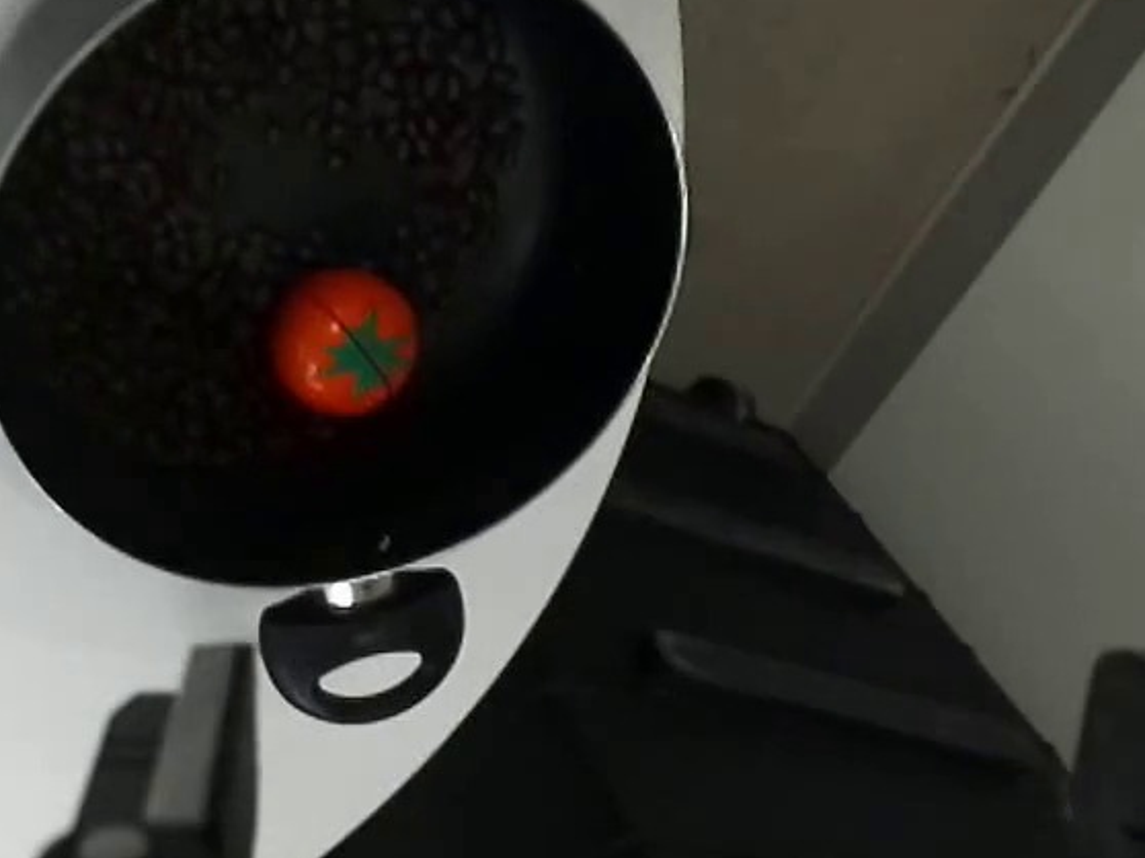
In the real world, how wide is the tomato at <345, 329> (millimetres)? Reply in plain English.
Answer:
The estimated width of the tomato at <345, 329> is 58 mm.
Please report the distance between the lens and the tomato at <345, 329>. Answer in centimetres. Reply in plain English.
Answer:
Along the camera's viewing axis, the tomato at <345, 329> is 58.9 cm out.
